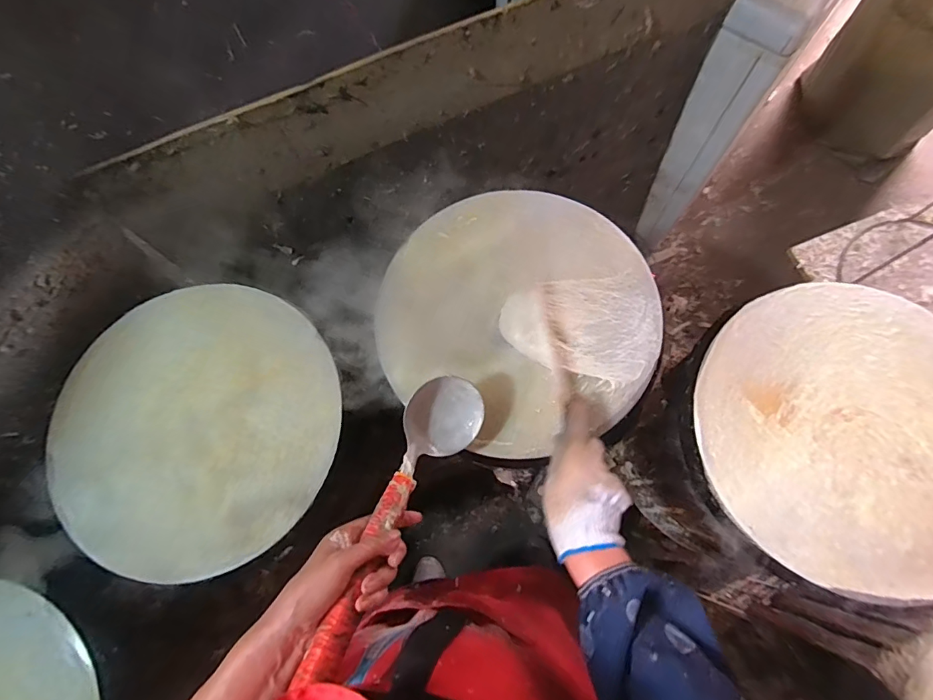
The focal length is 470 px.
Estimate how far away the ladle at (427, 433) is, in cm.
45.9
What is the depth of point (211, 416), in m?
0.596
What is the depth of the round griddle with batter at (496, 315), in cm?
64.0
